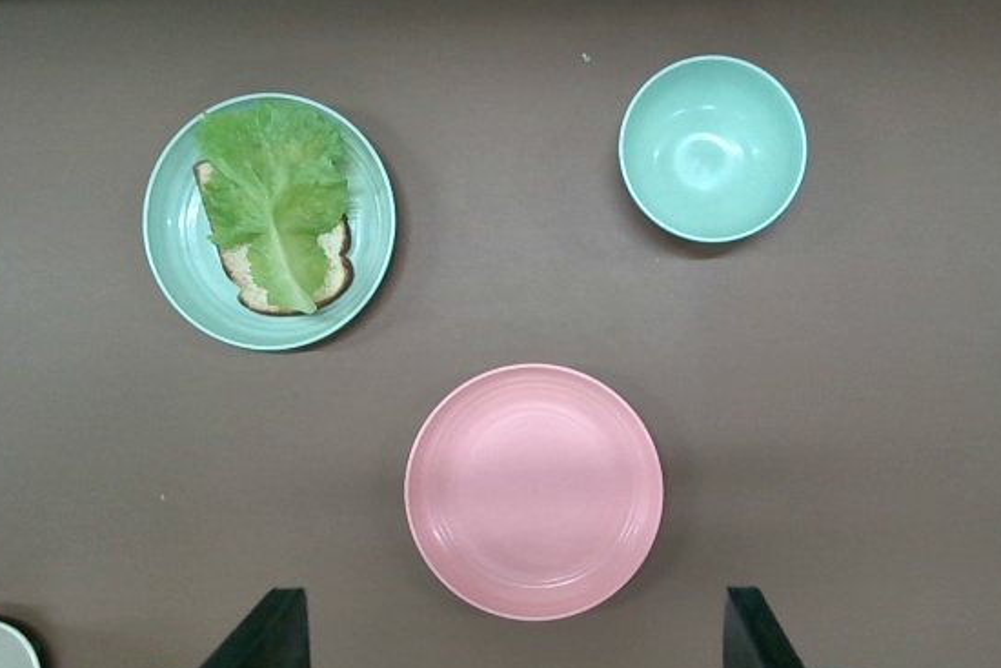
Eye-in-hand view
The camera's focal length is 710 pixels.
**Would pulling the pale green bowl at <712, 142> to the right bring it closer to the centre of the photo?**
no

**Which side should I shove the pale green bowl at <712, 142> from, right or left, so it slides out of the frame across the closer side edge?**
left

